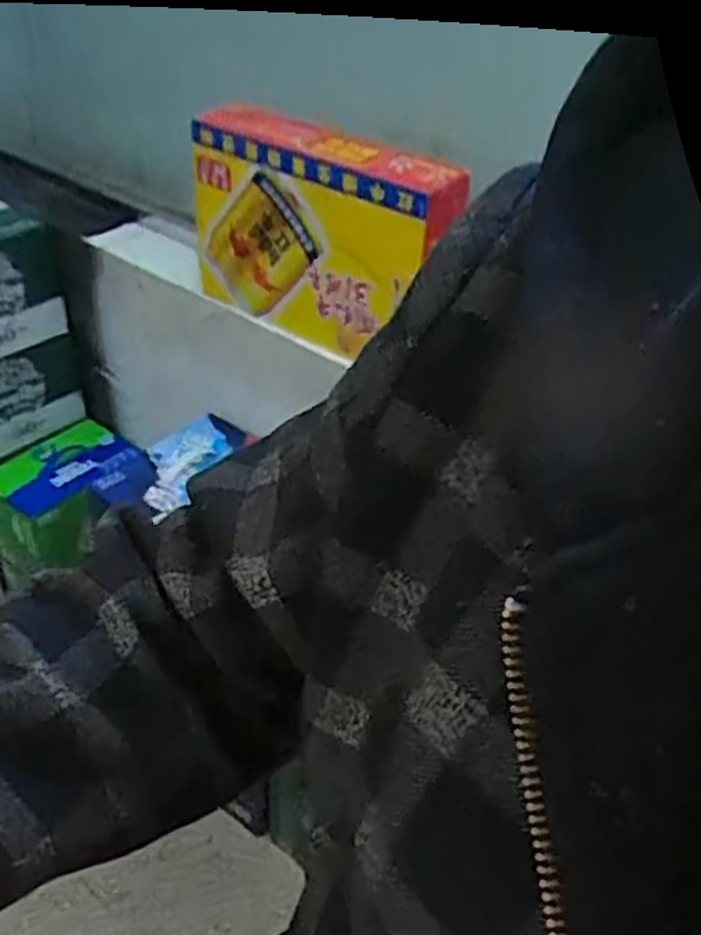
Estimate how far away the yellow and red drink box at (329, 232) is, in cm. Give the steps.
Opposite edges: (191, 122), (468, 203)
Physical size ≈ 39.0 cm
Apparent size = √((468 - 191)² + (203 - 122)²) = 289 px
Focal length ≈ 850 px
Distance = focal length · physical size / apparent size = 850 · 39.0 / 289 = 114.7 cm
